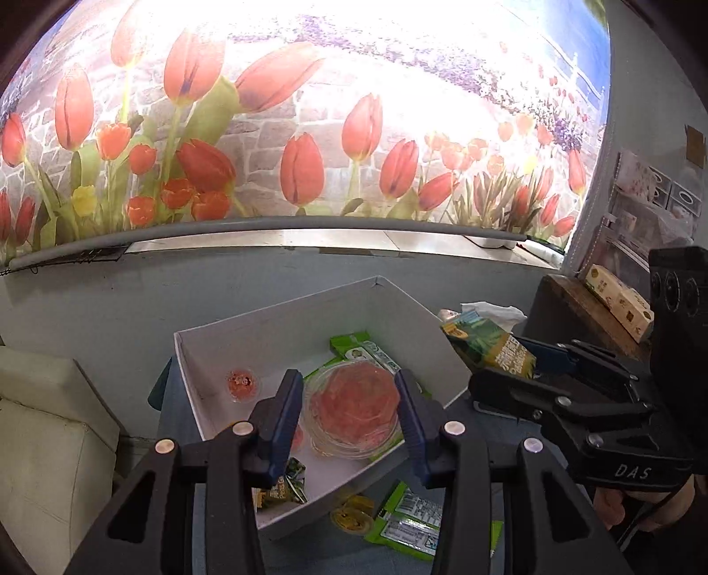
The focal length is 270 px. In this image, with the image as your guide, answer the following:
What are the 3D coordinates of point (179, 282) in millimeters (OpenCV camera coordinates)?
(-284, -39, 392)

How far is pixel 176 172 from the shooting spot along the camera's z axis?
26.8 centimetres

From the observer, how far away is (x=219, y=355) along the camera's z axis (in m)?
0.29

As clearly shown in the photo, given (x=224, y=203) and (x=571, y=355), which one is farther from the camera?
(x=224, y=203)

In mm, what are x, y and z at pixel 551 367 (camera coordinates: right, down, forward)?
(132, 41, 140)

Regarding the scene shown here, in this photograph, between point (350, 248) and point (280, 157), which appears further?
point (350, 248)

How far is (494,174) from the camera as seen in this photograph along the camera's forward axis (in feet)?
1.38

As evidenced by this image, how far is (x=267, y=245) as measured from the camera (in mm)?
404

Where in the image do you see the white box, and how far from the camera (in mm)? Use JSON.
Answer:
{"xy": [213, 327], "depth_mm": 264}

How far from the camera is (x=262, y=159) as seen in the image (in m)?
0.30

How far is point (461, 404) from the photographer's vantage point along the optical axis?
1.208ft

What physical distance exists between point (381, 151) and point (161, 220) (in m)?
0.32

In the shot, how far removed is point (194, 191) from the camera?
0.961 ft

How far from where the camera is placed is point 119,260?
332mm

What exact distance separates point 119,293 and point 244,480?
49.7cm

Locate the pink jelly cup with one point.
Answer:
[354,405]

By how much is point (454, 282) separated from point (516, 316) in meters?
0.20

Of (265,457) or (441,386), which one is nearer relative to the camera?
(265,457)

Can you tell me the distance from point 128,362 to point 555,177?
3.528 ft
